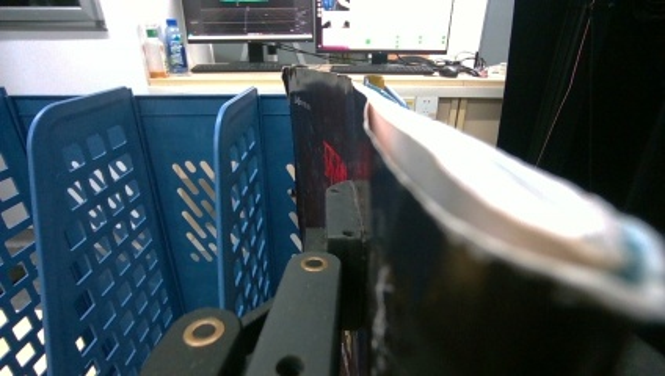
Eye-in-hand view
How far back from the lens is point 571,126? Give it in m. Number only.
0.996
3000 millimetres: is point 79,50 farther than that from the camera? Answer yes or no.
no
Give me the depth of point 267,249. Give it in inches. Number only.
9.7
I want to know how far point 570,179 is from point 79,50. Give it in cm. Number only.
173.3
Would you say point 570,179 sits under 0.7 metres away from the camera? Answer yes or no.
no
